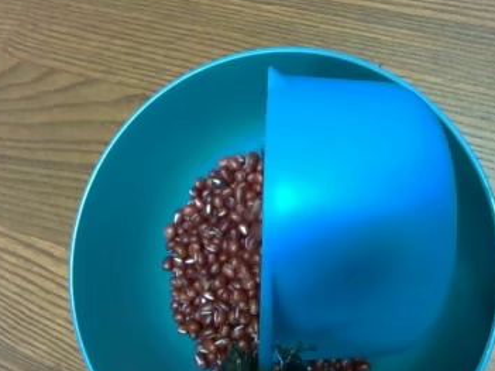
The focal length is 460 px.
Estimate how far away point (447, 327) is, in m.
0.184
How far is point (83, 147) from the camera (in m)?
0.318
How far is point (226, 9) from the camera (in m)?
0.314
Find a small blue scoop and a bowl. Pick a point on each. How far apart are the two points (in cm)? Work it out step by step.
Small blue scoop: at (358, 175), depth ≈ 10.1 cm
Bowl: at (196, 124), depth ≈ 21.1 cm
Difference in the image plane ≈ 6.3 cm
Depth difference = 21.1 − 10.1 = 11.0 cm
Total distance = √(difference in the image plane² + depth difference²) = √(6.3² + 11.0²) = 12.7 cm
